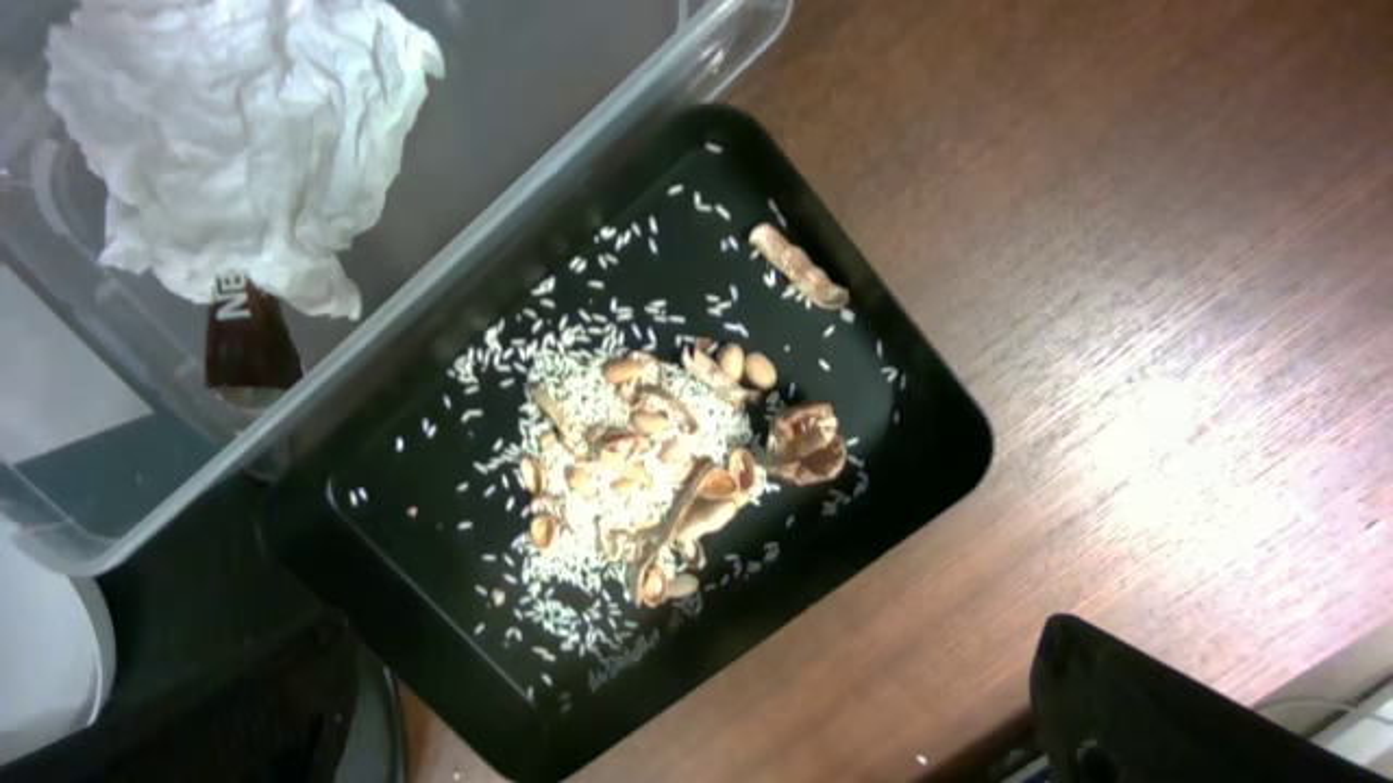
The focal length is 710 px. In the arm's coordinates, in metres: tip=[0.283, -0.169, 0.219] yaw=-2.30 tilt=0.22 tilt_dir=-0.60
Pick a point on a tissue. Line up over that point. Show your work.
Tissue: pixel (233, 105)
Spot straight below the gripper: (707, 362)
Gap right in the image ≈ -0.162 m
Gap up in the image ≈ 0.098 m
Image right, in the arm's axes = (cos(yaw), sin(yaw)) = (cos(-2.30), sin(-2.30)) = (-0.666, -0.746)
Image up, in the arm's axes = (-sin(yaw), cos(yaw)) = (0.746, -0.666)
Move = gap right × image right + gap up × image up = -0.162 × (-0.666, -0.746) + 0.098 × (0.746, -0.666) = (0.181, 0.056) m
Goal = tip + move = (0.283, -0.169) + (0.181, 0.056) = (0.464, -0.113) m
Distance to move = √(0.181² + 0.056²) = 0.189 m
Lined up to begin with (within 0.02 m)? 0.189 ≥ 0.02, so no
